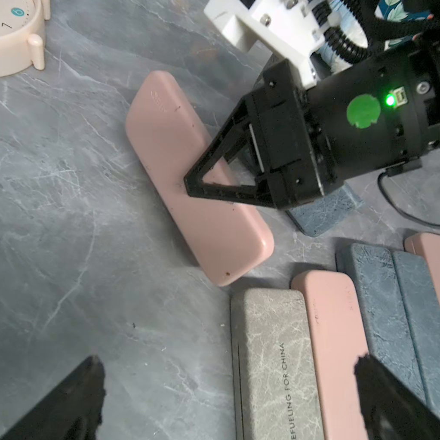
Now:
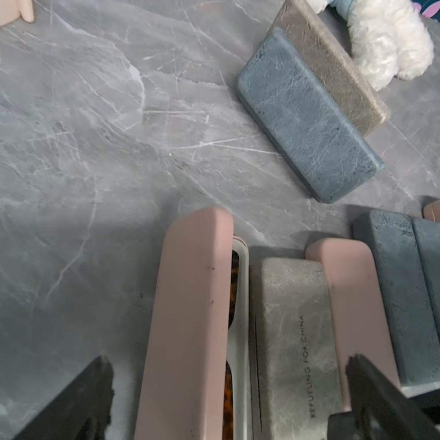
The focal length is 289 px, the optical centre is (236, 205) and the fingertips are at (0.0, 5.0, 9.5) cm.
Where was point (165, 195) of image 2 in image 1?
[159, 229]
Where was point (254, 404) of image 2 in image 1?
[238, 434]
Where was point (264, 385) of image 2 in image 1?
[247, 414]
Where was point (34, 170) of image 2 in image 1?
[38, 205]
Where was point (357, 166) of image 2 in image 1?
[337, 203]
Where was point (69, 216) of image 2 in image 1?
[68, 249]
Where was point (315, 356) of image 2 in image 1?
[296, 383]
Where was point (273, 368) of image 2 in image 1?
[255, 397]
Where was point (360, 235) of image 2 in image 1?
[343, 267]
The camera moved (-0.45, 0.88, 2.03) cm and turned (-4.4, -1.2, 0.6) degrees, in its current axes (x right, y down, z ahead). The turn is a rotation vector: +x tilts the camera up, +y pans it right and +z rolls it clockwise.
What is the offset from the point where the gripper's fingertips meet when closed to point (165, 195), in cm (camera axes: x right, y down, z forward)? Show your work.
Match in image 1: (159, 229)
Lens distortion: small, but non-square pixels can throw off triangulation
Estimated depth ≈ 25.6 cm
Right of the camera = (x - centre x) · depth / focal length = (165 - 236) · 25.6 / 289 = -6.3 cm
Down from the camera = (y - centre y) · depth / focal length = (195 - 205) · 25.6 / 289 = -0.9 cm
Offset = (right, down, depth) - fingertips = (-6.3, -0.9, 25.6) - (0.0, 5.0, 9.5) = (-6.3, -5.9, 16.1) cm
If I closed now, would that point be between the fingertips? no
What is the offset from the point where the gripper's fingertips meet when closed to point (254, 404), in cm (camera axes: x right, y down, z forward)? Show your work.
Match in image 1: (238, 434)
Lens distortion: small
Without the rotation = (238, 434) rotated by (4.4, 1.2, -0.6) degrees = (246, 400)
Disparity in x = 246 - 254 = -8 px, too small to triangulate
Estimated depth ≈ 21.9 cm
Right of the camera ≈ 1.4 cm
Down from the camera ≈ 14.1 cm
Offset = (right, down, depth) - fingertips = (1.4, 14.1, 21.9) - (0.0, 5.0, 9.5) = (1.4, 9.1, 12.4) cm
If I closed now, would that point be between the fingertips? no
